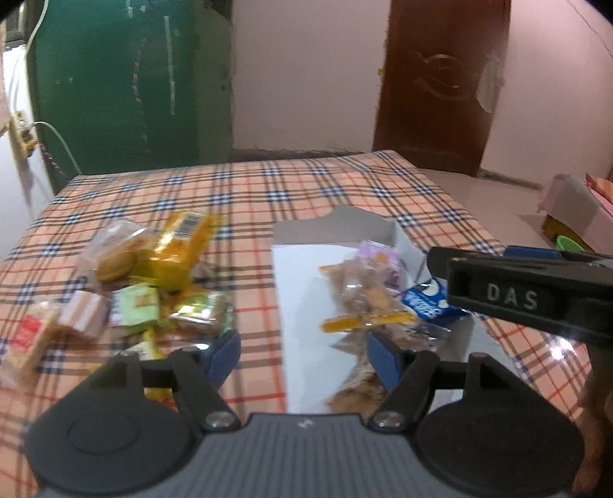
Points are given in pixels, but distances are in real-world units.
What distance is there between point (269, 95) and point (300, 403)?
152.5 cm

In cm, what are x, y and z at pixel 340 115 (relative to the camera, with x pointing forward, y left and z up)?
(146.1, -20.0, 87.3)

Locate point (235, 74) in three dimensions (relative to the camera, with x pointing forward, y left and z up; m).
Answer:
(1.197, 0.364, 0.995)

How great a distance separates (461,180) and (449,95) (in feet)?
2.011

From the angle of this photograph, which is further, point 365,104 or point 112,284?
point 365,104

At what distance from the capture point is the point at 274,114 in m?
1.404

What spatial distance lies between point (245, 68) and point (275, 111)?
301mm

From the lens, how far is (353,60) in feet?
4.074

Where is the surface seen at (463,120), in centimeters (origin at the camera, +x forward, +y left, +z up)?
(151.6, -105.7, 99.1)

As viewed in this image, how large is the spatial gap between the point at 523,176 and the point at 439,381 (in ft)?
8.961

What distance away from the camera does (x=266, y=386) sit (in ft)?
0.713

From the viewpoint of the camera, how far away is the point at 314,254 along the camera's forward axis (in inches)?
13.84

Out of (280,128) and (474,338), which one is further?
(280,128)

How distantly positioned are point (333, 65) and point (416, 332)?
60.73 inches

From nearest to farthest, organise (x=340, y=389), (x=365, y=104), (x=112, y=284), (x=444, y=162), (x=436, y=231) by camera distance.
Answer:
(x=340, y=389) < (x=112, y=284) < (x=436, y=231) < (x=365, y=104) < (x=444, y=162)

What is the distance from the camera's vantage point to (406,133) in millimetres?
1569

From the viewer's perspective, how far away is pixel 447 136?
1593 millimetres

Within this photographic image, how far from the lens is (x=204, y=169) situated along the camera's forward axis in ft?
1.758

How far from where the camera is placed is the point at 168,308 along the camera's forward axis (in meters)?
0.257

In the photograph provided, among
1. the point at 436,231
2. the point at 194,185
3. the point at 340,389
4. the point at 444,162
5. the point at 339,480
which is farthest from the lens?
the point at 444,162

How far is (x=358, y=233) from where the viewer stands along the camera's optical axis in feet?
1.218

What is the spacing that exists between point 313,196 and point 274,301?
0.787 feet

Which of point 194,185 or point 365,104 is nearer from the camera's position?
point 194,185
